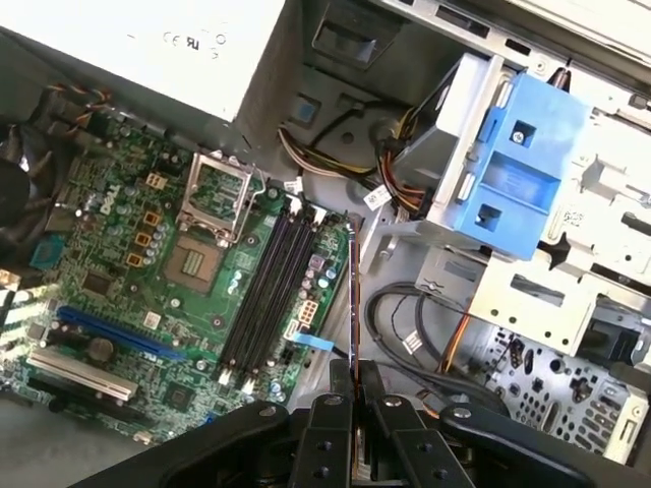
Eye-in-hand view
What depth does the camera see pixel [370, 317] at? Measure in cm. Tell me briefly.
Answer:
Depth: 35.3cm.
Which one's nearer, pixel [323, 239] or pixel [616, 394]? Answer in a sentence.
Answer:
Pixel [616, 394] is nearer.
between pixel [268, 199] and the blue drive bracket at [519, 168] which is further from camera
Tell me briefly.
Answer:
Farther: pixel [268, 199]
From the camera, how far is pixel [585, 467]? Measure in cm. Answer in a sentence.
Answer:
That's 8.1cm.
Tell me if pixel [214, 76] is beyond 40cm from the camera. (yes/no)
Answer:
No
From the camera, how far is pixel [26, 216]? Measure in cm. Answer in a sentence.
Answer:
That's 26.4cm.
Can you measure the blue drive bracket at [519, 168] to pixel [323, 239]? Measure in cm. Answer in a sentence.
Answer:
It comes to 17.7cm.
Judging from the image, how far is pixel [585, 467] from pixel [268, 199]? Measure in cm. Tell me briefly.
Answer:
~29.0cm
